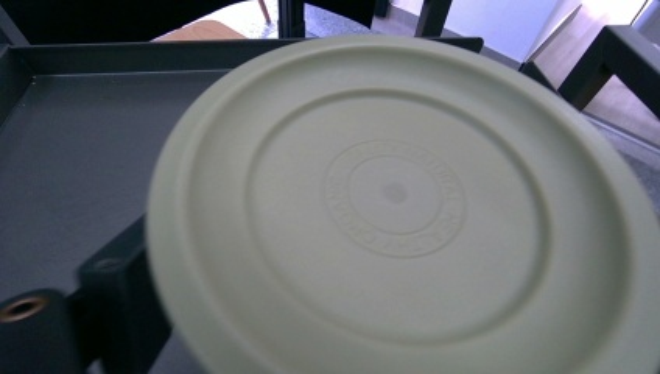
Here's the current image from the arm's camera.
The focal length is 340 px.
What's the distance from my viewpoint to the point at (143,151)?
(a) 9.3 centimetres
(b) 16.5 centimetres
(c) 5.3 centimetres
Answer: (b) 16.5 centimetres
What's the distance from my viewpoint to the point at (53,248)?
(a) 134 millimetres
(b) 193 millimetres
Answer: (a) 134 millimetres
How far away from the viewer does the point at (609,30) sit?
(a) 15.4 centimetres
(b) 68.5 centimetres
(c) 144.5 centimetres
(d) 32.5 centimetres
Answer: (a) 15.4 centimetres
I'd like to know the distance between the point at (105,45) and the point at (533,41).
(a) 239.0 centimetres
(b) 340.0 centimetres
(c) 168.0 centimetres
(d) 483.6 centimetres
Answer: (c) 168.0 centimetres
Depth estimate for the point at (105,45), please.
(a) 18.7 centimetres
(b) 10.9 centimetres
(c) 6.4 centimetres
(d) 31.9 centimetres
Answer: (a) 18.7 centimetres
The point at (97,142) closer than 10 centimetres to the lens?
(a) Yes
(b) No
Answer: (b) No
